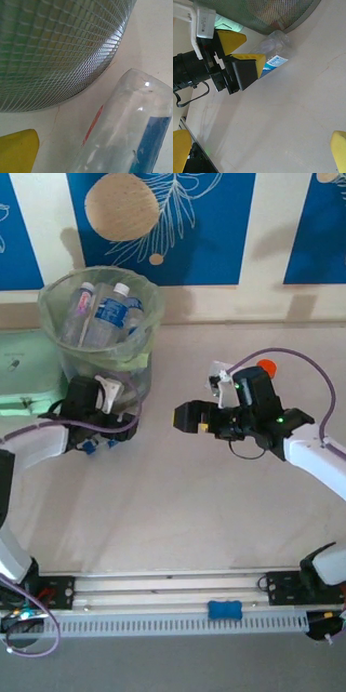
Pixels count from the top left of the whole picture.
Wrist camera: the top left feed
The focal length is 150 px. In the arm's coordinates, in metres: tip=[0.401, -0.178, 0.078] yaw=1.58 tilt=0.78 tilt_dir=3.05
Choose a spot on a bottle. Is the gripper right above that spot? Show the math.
Bottle: pixel (137, 115)
Going straight down, the gripper lands at: (108, 136)
Gap right in the picture ~ 0.021 m
Gap up in the picture ~ 0.014 m
Picture right, in the arm's axes = (cos(yaw), sin(yaw)) = (cos(1.58), sin(1.58)) = (-0.009, 1.000)
Picture up, in the arm's axes = (-sin(yaw), cos(yaw)) = (-1.000, -0.009)
Move = gap right * picture right + gap up * picture up = 0.021 * (-0.009, 1.000) + 0.014 * (-1.000, -0.009) = (-0.014, 0.021) m
Goal = tip + move = (0.401, -0.178) + (-0.014, 0.021) = (0.387, -0.157) m
Length of the move = sqrt((-0.014)**2 + 0.021**2) = 0.025 m
Lined up (within 0.02 m)? 0.025 >= 0.02, so no
